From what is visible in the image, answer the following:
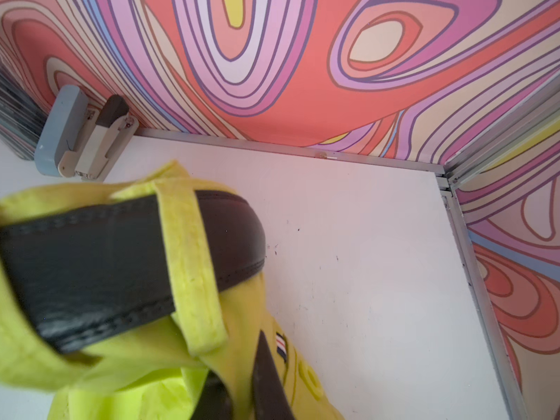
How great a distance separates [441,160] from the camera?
1.770 feet

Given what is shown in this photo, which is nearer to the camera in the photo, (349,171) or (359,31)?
(359,31)

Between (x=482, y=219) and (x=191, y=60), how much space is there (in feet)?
1.88

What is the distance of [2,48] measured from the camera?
320 mm

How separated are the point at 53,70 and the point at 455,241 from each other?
753 millimetres

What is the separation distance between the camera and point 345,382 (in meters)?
0.33

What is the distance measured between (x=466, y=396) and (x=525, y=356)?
0.12 metres

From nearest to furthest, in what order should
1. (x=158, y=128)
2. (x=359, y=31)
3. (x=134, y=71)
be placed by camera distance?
1. (x=359, y=31)
2. (x=134, y=71)
3. (x=158, y=128)

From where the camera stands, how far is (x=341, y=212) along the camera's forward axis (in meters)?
0.44

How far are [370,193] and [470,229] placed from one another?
20.4cm

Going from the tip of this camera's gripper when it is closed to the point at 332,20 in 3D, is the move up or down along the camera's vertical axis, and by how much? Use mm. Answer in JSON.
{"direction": "up", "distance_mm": 287}

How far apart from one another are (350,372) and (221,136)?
0.44 metres

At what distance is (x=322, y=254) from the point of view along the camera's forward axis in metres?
0.40

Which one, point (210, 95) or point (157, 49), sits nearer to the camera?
point (157, 49)

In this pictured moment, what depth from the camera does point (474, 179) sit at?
0.50 meters

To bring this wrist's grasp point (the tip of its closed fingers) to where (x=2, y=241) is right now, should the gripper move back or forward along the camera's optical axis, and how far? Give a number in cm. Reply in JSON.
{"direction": "back", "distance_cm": 4.5}

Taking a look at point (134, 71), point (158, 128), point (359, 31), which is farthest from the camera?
point (158, 128)

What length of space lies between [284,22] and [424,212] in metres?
0.38

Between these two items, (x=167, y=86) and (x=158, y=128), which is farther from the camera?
(x=158, y=128)

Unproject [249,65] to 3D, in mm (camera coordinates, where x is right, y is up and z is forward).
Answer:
(-51, 215, 372)

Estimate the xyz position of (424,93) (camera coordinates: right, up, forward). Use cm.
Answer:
(22.6, 17.5, 41.1)

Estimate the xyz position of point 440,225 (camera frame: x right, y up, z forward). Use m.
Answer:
(0.280, -0.025, 0.461)

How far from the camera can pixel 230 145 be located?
0.47 metres

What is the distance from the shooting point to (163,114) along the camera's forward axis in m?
0.44

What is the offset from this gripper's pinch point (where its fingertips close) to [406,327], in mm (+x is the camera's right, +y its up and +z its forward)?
(194, -110, 279)

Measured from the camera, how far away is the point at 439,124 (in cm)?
46.1

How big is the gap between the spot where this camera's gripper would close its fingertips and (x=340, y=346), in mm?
297
